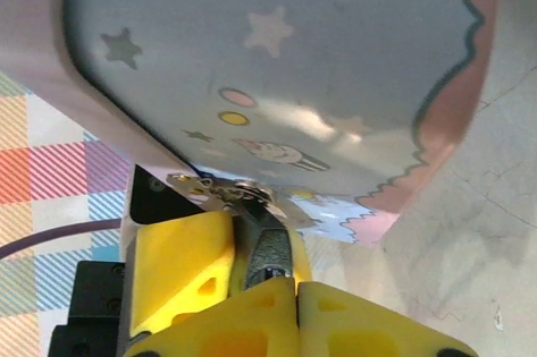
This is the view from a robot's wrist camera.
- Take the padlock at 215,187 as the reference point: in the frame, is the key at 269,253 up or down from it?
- down
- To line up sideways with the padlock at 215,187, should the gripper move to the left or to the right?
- left
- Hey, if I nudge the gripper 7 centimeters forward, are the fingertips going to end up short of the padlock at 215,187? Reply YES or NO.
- NO
